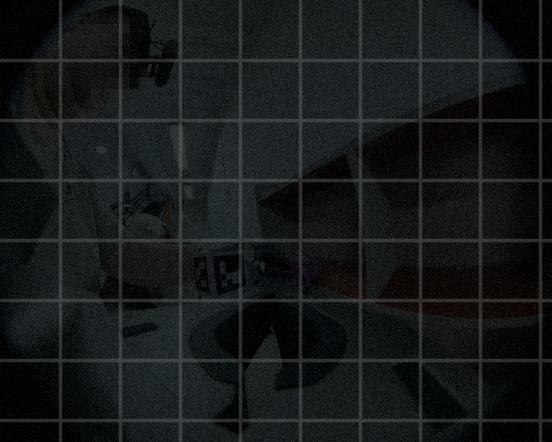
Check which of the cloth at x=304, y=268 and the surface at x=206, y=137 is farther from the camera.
The surface at x=206, y=137
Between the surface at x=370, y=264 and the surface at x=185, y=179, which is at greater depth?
The surface at x=185, y=179
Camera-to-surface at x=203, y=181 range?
~3.510 metres
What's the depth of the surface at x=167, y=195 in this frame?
~3.197 metres
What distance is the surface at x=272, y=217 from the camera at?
~0.417 metres
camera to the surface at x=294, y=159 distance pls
~0.442 metres
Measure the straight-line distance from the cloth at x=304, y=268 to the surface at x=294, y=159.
~0.368 metres
